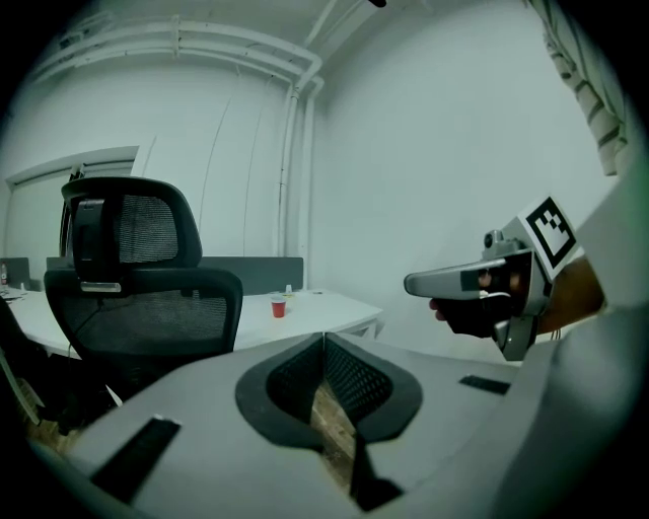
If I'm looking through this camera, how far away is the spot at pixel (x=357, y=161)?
around 101.5 centimetres
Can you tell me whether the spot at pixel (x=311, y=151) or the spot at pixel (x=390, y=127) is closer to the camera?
the spot at pixel (x=390, y=127)
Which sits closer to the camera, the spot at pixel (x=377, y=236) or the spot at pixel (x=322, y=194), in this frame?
the spot at pixel (x=377, y=236)
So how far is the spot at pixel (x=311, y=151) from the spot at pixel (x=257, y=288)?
around 123.2 centimetres
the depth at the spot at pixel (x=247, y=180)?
around 98.9 centimetres
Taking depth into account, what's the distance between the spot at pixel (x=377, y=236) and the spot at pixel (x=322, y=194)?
around 71.6 centimetres
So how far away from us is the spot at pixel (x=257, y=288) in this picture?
around 94.6 centimetres
